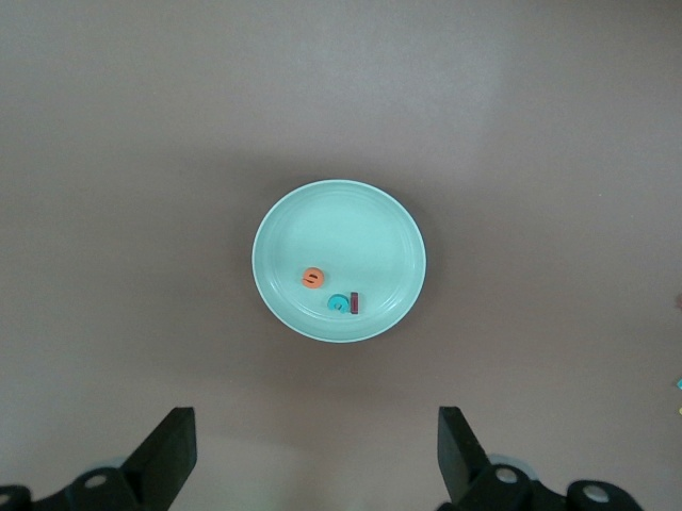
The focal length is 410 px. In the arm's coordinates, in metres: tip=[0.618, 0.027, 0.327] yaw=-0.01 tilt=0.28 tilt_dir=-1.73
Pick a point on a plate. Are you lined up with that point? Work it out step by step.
Plate: at (342, 228)
Going straight down, the gripper lands at: (345, 212)
Offset right in the image ≈ -0.005 m
Offset up in the image ≈ -0.019 m
Image right, in the arm's axes = (cos(yaw), sin(yaw)) = (cos(-0.01), sin(-0.01)) = (1.000, -0.010)
Image up, in the arm's axes = (-sin(yaw), cos(yaw)) = (0.010, 1.000)
Move = offset right × image right + offset up × image up = -0.005 × (1.000, -0.010) + (-0.019) × (0.010, 1.000) = (-0.005, -0.019) m
New position = tip + move = (0.618, 0.027) + (-0.005, -0.019) = (0.613, 0.008) m
Length of the move = √((-0.005)² + (-0.019)²) = 0.01965 m
Lined up (within 0.02 m)? 0.01965 < 0.02, so yes
